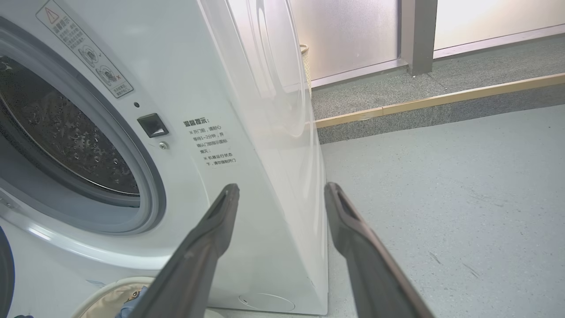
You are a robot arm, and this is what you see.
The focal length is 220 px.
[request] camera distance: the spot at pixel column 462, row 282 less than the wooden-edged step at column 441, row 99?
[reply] Yes
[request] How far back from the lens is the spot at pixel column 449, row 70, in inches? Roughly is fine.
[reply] 36 inches
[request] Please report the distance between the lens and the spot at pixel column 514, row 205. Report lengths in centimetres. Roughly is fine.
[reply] 52 centimetres
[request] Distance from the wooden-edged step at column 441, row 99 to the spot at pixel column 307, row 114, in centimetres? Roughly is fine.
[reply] 61 centimetres
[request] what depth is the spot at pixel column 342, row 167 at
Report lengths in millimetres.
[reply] 814 millimetres
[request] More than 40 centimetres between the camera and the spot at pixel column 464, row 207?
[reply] Yes
